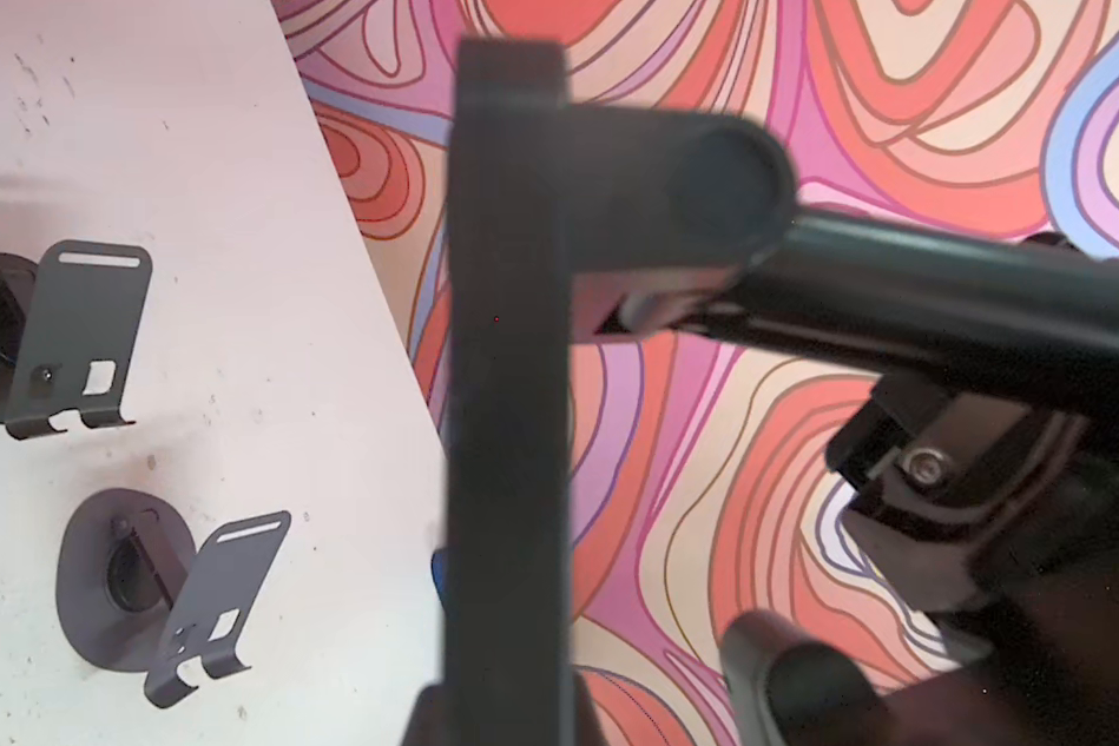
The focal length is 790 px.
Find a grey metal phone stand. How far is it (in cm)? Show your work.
Pixel: (143, 561)
Opposite edges: (55, 585), (249, 613)
Apparent size = sqrt((249 - 55)^2 + (613 - 585)^2) = 196 px
Real size ≈ 9.0 cm
Distance = focal length * real size / apparent size = 790 * 9.0 / 196 = 36.3 cm
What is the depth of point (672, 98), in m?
0.67
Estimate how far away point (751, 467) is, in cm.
67.2
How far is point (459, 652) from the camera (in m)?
0.06
